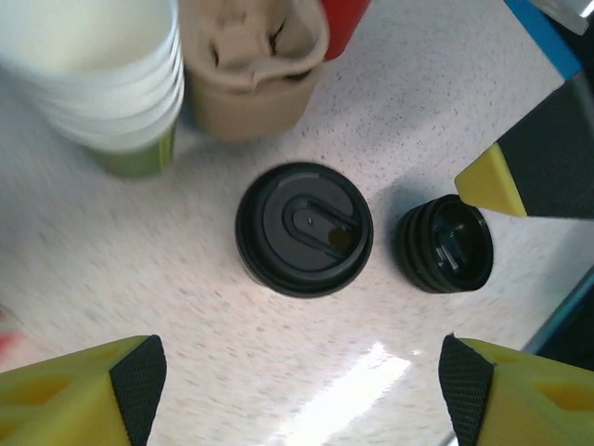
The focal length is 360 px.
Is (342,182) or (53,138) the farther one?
(53,138)

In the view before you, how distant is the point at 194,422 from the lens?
288mm

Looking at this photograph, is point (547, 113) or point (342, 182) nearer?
point (547, 113)

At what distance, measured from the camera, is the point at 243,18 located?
0.286 meters

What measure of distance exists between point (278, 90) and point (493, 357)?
0.228 metres

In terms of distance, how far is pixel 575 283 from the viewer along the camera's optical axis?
423mm

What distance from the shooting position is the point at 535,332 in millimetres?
392

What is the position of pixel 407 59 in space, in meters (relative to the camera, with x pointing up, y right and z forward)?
(0.200, 0.136, 0.440)

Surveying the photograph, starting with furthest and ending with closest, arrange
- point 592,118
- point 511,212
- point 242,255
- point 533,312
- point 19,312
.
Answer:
1. point 533,312
2. point 19,312
3. point 242,255
4. point 511,212
5. point 592,118

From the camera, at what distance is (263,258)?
0.211m

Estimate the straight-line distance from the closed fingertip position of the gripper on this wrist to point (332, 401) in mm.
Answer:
260

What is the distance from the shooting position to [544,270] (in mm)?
416

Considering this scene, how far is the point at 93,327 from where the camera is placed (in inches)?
11.25

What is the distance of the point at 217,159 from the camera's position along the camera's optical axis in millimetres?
346

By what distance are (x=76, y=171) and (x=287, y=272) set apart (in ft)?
0.731

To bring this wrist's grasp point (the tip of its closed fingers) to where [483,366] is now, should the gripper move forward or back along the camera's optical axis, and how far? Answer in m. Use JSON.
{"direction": "back", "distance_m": 0.020}

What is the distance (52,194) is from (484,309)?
1.411ft

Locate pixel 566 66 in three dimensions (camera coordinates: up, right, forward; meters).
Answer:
(0.226, 0.392, 0.519)

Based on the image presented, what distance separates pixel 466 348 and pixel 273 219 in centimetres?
14.6

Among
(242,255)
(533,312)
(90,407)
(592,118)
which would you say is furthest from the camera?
(533,312)

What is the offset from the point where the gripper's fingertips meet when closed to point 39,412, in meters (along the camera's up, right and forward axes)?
(0.004, -0.043, -0.035)

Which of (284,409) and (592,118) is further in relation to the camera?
(284,409)

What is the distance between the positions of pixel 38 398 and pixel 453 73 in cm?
50.9

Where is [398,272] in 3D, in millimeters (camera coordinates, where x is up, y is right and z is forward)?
(-51, 103, 367)

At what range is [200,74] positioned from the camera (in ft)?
0.738

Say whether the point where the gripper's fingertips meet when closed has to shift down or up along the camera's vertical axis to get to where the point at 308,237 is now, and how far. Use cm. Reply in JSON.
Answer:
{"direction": "up", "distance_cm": 2.5}

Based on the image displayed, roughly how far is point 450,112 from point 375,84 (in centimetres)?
10.1
